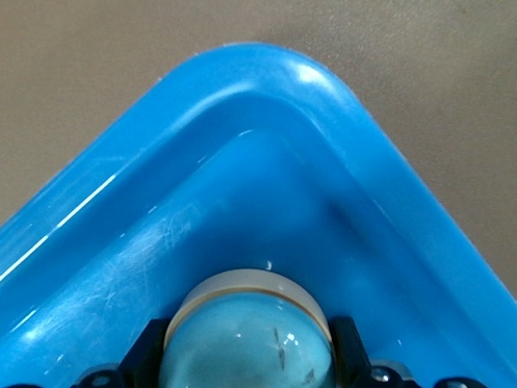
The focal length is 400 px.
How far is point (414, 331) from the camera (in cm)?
15.2
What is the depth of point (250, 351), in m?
0.117
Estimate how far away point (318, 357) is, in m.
0.123
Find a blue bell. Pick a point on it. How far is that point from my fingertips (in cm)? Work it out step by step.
Where the fingertips would meet: pixel (250, 334), depth ≈ 16.4 cm
Blue bell: pixel (250, 338), depth ≈ 11.8 cm
Ahead = object depth - fingertip depth = 11.8 - 16.4 = -4.6 cm
Right of the fingertips ≈ 0.3 cm
Down from the fingertips ≈ -1.5 cm
Distance = √(ahead² + right² + down²) = √((-4.6)² + 0.3² + (-1.5)²) = 4.8 cm
